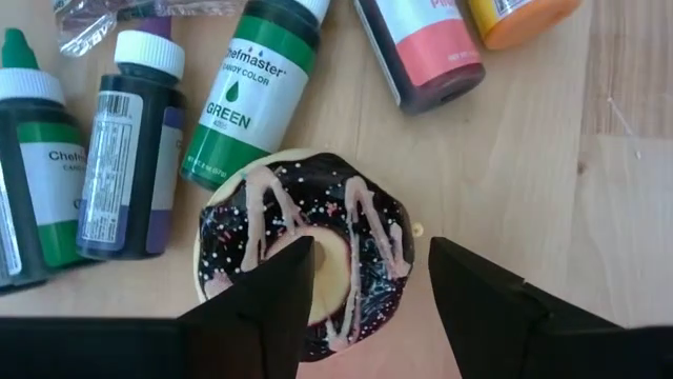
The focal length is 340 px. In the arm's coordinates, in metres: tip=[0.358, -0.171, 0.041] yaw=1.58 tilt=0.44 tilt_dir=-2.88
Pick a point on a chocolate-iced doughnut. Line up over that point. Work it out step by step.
Chocolate-iced doughnut: pixel (300, 194)
Where the gripper would land: (371, 251)
Gap right in the picture ≈ -0.022 m
Gap up in the picture ≈ 0.019 m
Picture right, in the arm's axes = (cos(yaw), sin(yaw)) = (cos(1.58), sin(1.58)) = (-0.009, 1.000)
Picture up, in the arm's axes = (-sin(yaw), cos(yaw)) = (-1.000, -0.009)
Move = gap right * picture right + gap up * picture up = -0.022 * (-0.009, 1.000) + 0.019 * (-1.000, -0.009) = (-0.019, -0.022) m
Target = tip + move = (0.358, -0.171) + (-0.019, -0.022) = (0.339, -0.193) m
Length of the move = sqrt((-0.019)^2 + (-0.022)^2) = 0.029 m
Lined up before moving (within 0.02 m)? 0.029 >= 0.02, so no
